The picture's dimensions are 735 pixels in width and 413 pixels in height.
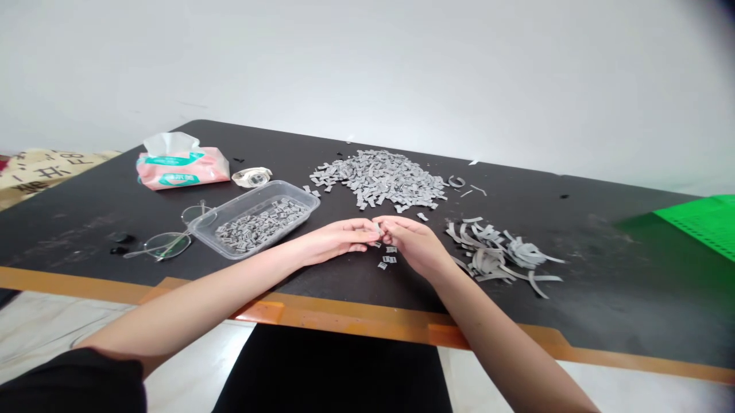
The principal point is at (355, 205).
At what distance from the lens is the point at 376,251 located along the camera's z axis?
0.32 m

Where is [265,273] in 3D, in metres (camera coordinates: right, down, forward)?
(-0.111, 0.112, 0.223)

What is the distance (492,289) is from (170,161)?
2.160ft

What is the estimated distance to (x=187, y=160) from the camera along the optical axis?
13.81 inches

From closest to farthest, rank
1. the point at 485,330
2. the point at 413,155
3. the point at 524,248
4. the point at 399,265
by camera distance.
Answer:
1. the point at 485,330
2. the point at 399,265
3. the point at 524,248
4. the point at 413,155

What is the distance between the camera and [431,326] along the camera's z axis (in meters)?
0.25

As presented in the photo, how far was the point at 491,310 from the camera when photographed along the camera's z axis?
0.21m

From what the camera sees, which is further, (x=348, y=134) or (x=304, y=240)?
(x=348, y=134)

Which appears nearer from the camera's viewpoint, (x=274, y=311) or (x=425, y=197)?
(x=274, y=311)

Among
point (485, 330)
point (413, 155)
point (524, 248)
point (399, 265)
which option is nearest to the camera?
point (485, 330)

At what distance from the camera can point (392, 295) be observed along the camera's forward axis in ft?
0.90

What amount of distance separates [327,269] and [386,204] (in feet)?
0.70

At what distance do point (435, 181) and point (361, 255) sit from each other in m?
0.33

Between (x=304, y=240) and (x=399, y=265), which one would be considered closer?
(x=304, y=240)

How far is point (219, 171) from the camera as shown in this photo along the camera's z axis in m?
0.38

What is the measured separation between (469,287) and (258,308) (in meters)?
0.28

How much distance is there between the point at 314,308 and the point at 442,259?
0.644 ft

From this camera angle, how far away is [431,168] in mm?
534

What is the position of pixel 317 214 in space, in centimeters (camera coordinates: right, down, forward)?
(-7.7, 2.4, 37.1)

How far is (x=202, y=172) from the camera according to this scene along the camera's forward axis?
36.2 centimetres

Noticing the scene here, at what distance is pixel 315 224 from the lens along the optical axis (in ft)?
1.16

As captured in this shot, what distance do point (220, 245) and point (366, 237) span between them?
8.07 inches

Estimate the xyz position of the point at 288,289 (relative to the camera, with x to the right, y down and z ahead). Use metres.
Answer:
(-0.100, 0.166, 0.269)
